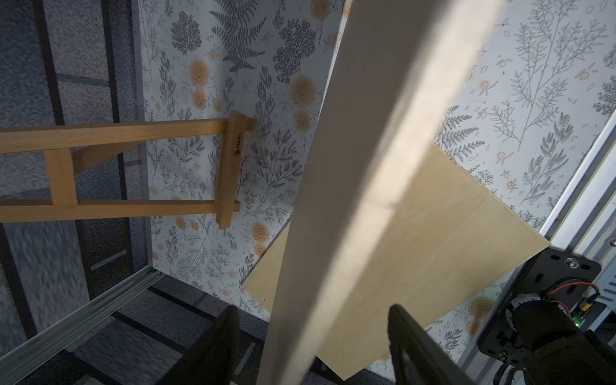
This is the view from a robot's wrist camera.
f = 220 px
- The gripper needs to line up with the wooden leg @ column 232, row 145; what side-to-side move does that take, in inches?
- Left by 4.8in
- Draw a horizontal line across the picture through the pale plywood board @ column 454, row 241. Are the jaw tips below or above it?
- Below
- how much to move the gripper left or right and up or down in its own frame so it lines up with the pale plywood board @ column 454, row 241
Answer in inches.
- Right by 8.5in; down by 4.8in
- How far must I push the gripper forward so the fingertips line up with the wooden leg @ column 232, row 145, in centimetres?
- 26.4cm
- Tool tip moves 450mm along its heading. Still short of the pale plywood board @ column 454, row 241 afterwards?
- No
